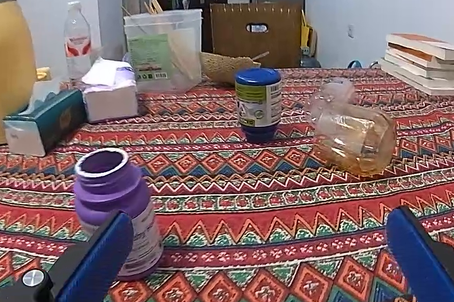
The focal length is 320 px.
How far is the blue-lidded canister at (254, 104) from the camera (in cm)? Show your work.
Physical span ≈ 5.8 cm
Opposite edges: (237, 106), (280, 103)
Span in the image = √((280 - 237)² + (106 - 103)²) = 43 px
Depth = focal length × physical span / span in the image = 320 × 5.8 / 43 = 43.2 cm
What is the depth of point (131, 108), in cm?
53.8
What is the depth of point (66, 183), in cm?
34.6
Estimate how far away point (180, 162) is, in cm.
40.4
